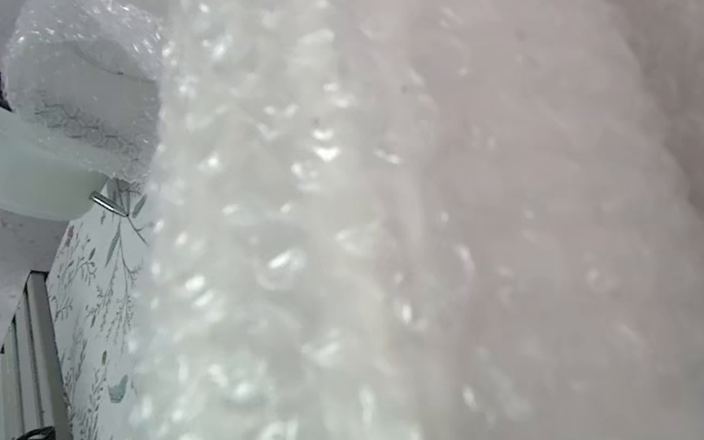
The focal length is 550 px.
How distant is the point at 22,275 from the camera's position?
0.617 m

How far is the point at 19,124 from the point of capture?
35.9 centimetres

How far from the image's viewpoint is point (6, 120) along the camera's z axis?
1.178ft

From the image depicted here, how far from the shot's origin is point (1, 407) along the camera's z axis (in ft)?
1.845

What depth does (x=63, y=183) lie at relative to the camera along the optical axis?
15.39 inches

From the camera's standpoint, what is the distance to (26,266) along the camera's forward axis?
2.019 feet
